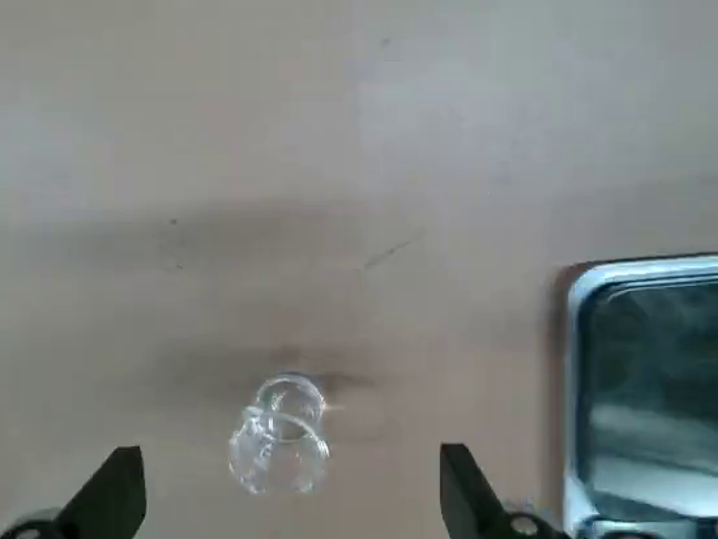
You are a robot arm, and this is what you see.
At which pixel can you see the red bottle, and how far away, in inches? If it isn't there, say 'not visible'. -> not visible
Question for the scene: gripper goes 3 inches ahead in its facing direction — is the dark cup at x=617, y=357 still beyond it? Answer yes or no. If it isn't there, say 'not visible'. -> not visible
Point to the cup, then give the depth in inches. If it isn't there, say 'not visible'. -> x=281, y=437, 12.6 inches
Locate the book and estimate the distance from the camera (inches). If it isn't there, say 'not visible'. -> not visible
